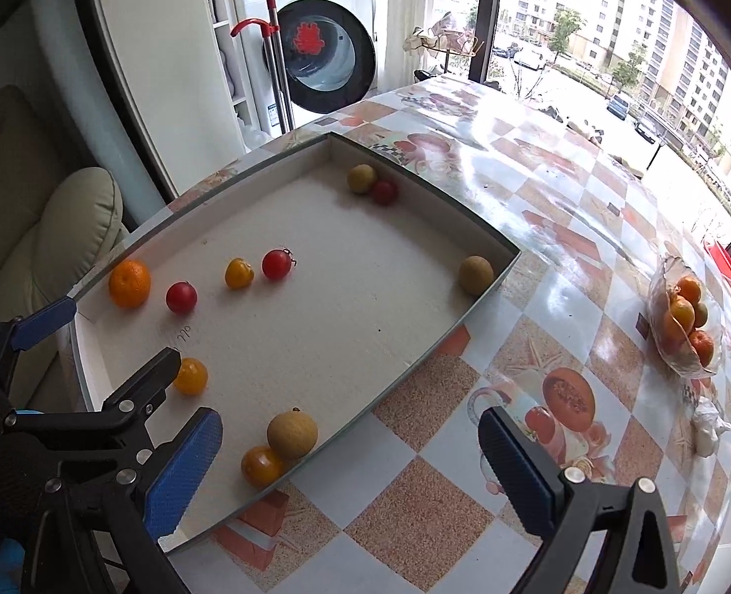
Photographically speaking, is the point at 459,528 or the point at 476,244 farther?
the point at 476,244

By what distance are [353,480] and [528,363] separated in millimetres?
137

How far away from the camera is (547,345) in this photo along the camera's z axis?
0.631 ft

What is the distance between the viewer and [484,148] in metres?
0.325

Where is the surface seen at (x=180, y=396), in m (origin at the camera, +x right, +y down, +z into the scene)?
(-0.119, 0.062, 0.163)

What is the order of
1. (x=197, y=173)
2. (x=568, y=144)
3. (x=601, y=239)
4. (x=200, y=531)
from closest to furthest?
(x=200, y=531) → (x=601, y=239) → (x=568, y=144) → (x=197, y=173)

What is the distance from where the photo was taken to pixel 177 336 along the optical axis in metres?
0.185

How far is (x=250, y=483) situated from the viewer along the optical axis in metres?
0.140

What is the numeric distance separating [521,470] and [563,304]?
0.611 ft

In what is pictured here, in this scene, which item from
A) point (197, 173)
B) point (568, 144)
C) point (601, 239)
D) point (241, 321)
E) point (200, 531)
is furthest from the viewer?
point (197, 173)

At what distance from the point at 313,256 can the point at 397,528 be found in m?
0.190

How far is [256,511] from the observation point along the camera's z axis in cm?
13.4

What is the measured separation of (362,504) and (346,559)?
0.117 ft

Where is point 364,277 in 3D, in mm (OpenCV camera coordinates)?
(-1, -14, 215)

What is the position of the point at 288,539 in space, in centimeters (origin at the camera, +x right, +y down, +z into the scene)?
(-4.2, 13.4, 12.6)

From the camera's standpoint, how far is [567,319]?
20.3cm

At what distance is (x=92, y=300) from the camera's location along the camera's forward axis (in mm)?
177

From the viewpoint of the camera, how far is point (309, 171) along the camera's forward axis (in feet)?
0.921

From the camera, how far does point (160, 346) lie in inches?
7.09

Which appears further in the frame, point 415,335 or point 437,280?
point 437,280

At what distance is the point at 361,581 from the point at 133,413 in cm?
14.6

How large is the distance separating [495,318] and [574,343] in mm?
71

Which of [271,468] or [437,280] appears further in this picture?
[437,280]
